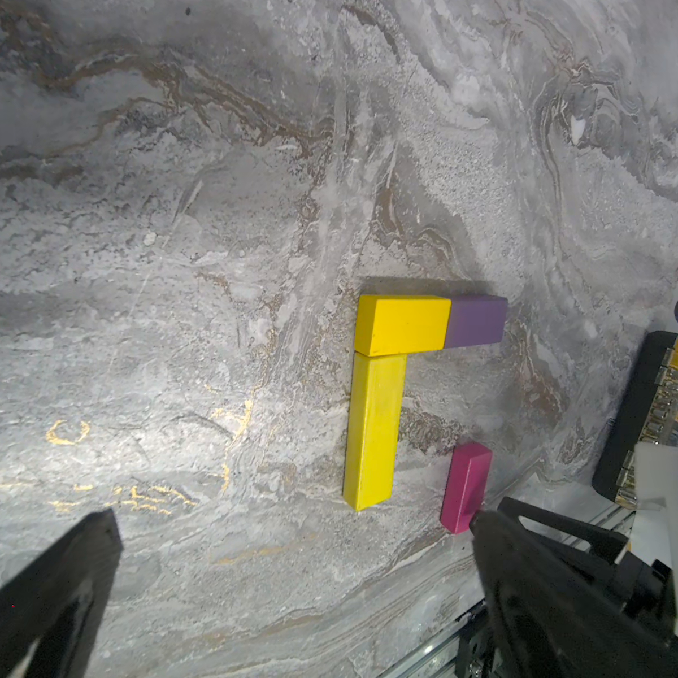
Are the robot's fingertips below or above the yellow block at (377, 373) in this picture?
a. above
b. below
b.

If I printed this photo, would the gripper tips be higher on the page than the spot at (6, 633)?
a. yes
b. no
a.

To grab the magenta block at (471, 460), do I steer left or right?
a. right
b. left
a.

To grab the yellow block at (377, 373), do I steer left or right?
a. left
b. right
b.

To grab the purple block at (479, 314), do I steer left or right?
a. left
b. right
b.

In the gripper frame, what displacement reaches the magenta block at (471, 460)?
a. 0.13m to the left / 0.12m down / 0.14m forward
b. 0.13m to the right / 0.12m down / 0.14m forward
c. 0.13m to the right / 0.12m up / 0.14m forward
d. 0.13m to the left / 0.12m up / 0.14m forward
b.

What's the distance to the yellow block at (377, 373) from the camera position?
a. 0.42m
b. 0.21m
b.

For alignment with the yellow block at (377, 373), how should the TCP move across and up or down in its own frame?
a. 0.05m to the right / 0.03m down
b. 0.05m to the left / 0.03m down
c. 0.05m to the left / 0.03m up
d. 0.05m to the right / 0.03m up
a.

